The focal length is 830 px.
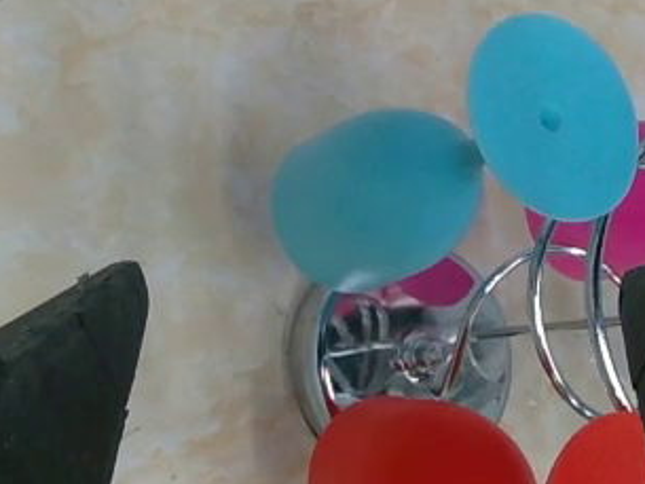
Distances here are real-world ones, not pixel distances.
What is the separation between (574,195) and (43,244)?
27.6 centimetres

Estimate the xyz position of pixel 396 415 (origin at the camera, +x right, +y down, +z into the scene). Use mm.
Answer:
(33, 75, 367)

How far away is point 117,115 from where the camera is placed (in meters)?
0.458

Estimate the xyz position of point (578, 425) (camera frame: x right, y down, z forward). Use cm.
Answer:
(17.5, 12.5, 56.2)

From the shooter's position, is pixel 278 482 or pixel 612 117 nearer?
pixel 612 117

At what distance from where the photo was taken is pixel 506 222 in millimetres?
566

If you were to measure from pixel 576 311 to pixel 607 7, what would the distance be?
0.845ft

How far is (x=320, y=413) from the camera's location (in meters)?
0.470

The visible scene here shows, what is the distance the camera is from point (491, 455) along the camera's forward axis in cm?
34.0

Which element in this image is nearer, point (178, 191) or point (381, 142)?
point (381, 142)

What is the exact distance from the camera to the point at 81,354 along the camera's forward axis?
0.407 ft

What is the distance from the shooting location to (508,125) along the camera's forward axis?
27.1cm

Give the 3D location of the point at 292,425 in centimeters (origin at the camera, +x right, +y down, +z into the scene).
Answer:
(-1.6, 10.2, 47.4)

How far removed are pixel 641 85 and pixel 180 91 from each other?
388mm

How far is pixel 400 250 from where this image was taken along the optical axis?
355 millimetres

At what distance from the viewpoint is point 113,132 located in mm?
455

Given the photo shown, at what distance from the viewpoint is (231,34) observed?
496mm

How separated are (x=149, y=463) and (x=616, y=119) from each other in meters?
0.290

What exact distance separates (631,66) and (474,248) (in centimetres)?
23.3

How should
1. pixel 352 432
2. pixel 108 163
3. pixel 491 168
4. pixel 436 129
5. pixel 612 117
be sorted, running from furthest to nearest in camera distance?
1. pixel 108 163
2. pixel 352 432
3. pixel 436 129
4. pixel 612 117
5. pixel 491 168

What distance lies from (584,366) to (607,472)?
1.092 feet

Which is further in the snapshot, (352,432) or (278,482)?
(278,482)

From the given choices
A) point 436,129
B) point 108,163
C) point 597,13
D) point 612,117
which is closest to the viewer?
point 612,117
